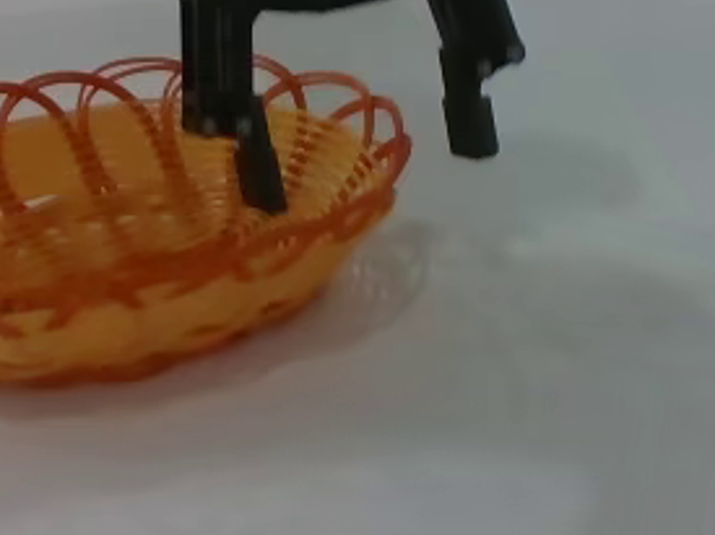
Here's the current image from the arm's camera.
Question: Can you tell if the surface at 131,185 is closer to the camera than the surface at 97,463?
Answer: No

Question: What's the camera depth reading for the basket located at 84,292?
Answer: 40.3 cm

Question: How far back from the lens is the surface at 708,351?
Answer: 46.7 cm

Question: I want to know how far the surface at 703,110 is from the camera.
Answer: 62.8 cm

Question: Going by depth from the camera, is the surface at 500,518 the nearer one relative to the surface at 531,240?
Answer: Yes

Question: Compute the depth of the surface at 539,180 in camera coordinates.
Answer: 56.4 cm

